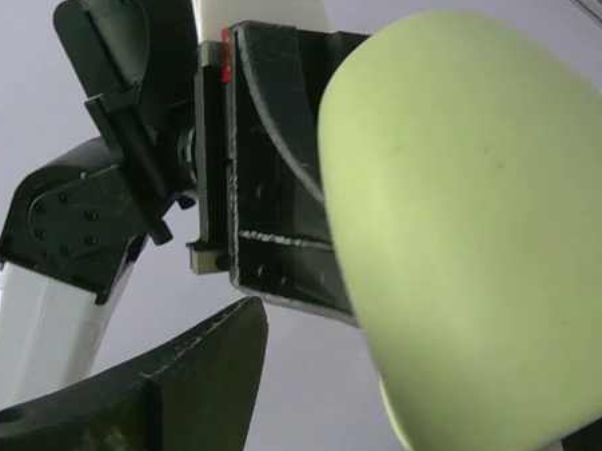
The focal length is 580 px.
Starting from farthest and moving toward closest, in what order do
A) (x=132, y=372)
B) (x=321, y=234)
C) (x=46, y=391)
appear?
1. (x=46, y=391)
2. (x=321, y=234)
3. (x=132, y=372)

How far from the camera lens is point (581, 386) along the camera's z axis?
0.078 metres

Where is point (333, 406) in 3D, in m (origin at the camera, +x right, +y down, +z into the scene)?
(0.045, 0.247, 0.786)

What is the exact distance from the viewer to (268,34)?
0.700 ft

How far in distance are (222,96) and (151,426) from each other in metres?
0.162

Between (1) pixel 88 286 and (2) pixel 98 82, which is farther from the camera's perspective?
(1) pixel 88 286

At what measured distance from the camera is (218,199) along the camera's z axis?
0.772 ft

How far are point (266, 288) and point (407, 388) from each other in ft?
0.414

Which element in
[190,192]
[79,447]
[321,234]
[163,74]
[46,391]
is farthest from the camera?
[46,391]

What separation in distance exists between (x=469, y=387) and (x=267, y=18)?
7.44 inches

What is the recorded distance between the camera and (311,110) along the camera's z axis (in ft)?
0.690

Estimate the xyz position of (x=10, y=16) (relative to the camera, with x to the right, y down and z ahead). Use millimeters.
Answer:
(-306, -224, 685)

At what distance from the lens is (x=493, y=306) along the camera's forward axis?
0.088m

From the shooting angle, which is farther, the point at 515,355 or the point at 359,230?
the point at 359,230

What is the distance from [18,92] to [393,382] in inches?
27.49

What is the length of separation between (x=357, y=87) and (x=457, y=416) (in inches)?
2.89

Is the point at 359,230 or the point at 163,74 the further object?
the point at 163,74

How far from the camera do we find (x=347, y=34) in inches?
8.99

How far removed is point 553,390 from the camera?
0.079 meters

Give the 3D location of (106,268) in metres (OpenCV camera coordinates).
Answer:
(-0.098, 0.023, 0.317)

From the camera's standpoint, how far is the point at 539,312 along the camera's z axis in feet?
0.276

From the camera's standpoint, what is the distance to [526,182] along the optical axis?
0.308 ft

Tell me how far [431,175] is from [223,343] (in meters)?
0.054
